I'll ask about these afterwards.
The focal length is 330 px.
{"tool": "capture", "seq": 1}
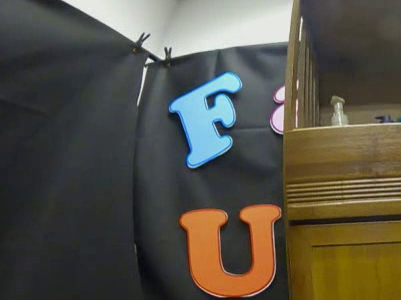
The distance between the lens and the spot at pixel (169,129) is 1.092 m.
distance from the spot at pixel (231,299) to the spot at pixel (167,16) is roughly 1.523 m
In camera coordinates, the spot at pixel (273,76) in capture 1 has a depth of 1.009 m.
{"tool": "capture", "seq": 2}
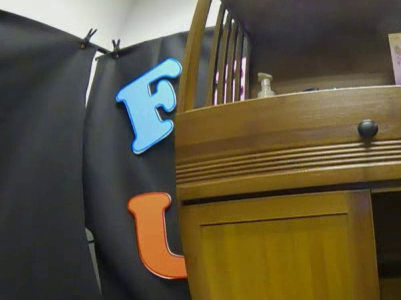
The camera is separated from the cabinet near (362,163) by 0.349 m.
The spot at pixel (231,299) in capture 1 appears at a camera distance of 0.820 m.
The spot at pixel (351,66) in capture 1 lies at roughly 0.788 m from the camera.
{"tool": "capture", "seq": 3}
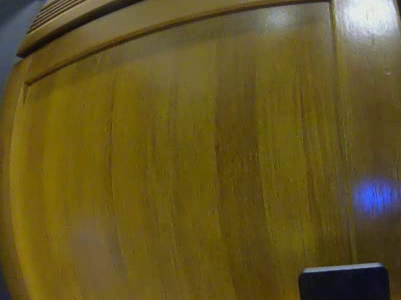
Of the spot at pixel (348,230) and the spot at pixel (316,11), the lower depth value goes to the spot at pixel (348,230).
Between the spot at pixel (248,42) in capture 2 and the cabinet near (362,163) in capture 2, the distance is 0.592 m.
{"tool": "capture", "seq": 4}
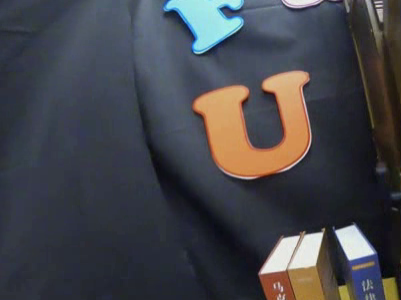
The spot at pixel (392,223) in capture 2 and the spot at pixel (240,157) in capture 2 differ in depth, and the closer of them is the spot at pixel (240,157) in capture 2.
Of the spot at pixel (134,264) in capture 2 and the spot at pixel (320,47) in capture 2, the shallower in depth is the spot at pixel (320,47) in capture 2.
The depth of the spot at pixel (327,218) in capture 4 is 0.747 m.
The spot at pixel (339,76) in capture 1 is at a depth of 0.805 m.
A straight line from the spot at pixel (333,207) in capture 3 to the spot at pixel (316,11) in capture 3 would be 0.102 m long.
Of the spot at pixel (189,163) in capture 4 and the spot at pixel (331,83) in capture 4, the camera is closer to the spot at pixel (331,83) in capture 4.
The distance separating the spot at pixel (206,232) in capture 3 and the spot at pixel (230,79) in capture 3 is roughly 0.074 m.
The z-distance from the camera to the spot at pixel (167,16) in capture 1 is 1.596 m.
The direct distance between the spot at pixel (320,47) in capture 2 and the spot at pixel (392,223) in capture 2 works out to 0.564 m.
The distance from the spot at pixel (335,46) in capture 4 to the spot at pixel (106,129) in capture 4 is 0.601 m.
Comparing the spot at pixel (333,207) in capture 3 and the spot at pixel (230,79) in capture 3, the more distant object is the spot at pixel (230,79) in capture 3.
